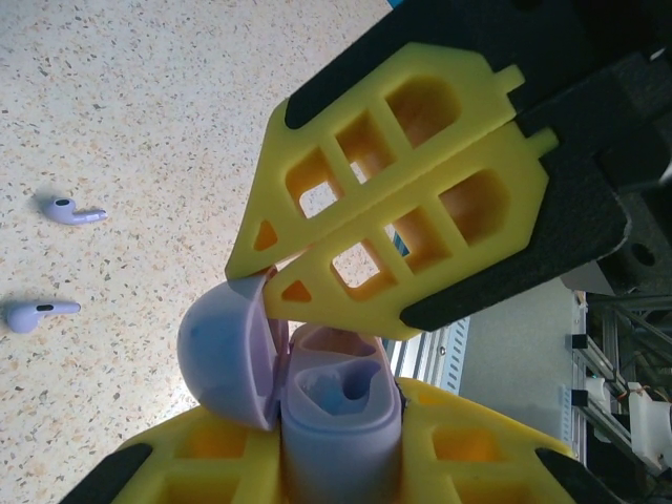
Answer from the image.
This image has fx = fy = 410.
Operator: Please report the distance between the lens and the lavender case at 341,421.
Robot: Its depth is about 6.2 cm.
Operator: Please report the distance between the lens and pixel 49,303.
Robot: Its depth is about 21.7 cm.
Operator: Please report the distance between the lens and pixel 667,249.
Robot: Its depth is about 8.4 cm.
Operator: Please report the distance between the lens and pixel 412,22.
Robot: Its depth is about 6.5 cm.
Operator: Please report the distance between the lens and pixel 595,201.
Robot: Its depth is about 6.2 cm.
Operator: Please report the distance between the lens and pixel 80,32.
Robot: Its depth is about 26.1 cm.
